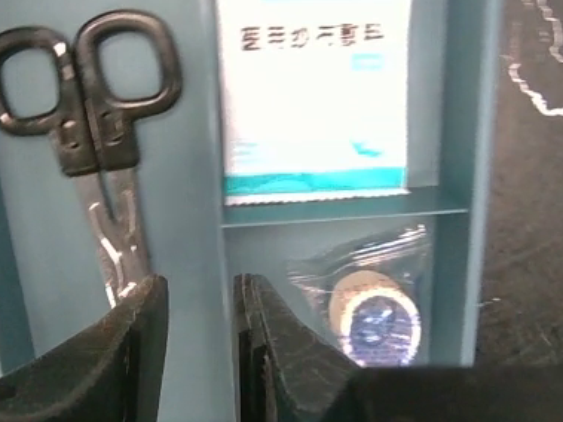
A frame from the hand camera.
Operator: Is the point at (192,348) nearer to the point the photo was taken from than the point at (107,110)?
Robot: No.
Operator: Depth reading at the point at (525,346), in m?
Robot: 0.227 m.
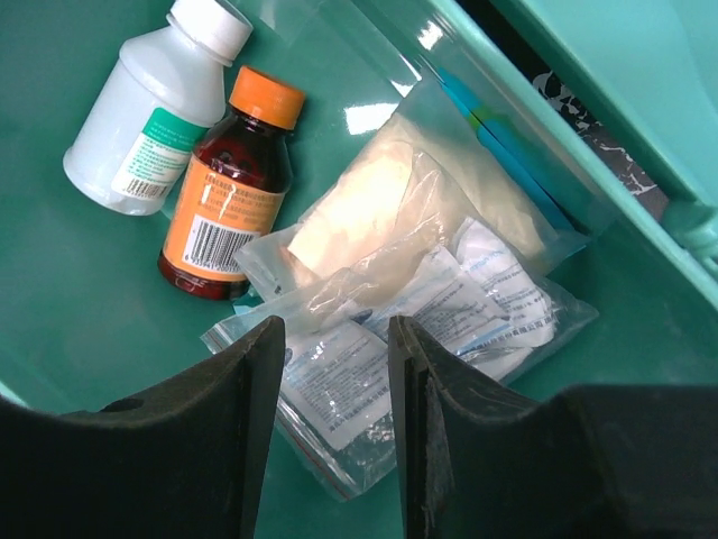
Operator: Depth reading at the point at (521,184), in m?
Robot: 0.178 m.
